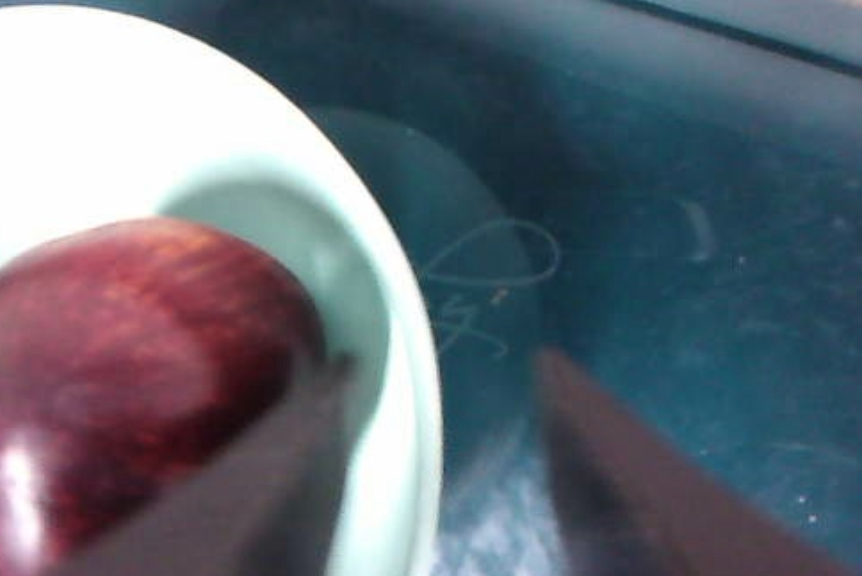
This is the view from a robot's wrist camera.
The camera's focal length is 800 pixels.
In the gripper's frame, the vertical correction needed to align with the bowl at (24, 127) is 1.3 inches up.
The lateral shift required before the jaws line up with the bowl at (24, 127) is 2.7 inches left.
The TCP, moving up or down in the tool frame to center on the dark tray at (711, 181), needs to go 0.8 inches up.
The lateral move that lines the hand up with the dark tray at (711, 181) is 1.9 inches right.
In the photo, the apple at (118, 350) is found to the left of the gripper.
